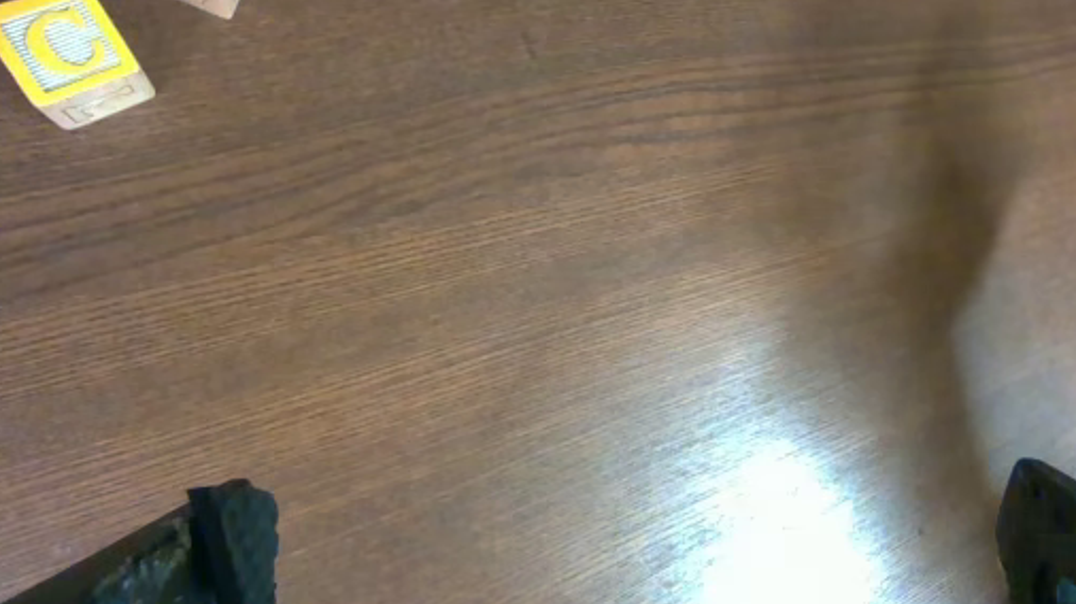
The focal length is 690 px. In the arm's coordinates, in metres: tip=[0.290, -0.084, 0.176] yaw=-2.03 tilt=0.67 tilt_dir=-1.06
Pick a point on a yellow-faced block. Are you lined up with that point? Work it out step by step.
Yellow-faced block: at (54, 37)
Spot straight below the gripper: (411, 393)
Offset right in the image ≈ -0.111 m
Offset up in the image ≈ 0.110 m
Image right, in the arm's axes = (cos(yaw), sin(yaw)) = (cos(-2.03), sin(-2.03)) = (-0.443, -0.896)
Image up, in the arm's axes = (-sin(yaw), cos(yaw)) = (0.896, -0.443)
Move = offset right × image right + offset up × image up = -0.111 × (-0.443, -0.896) + 0.110 × (0.896, -0.443) = (0.148, 0.051) m
Target = tip + move = (0.290, -0.084) + (0.148, 0.051) = (0.438, -0.033) m
Length of the move = √(0.148² + 0.051²) = 0.157 m
Lined up (within 0.02 m)? 0.157 ≥ 0.02, so no
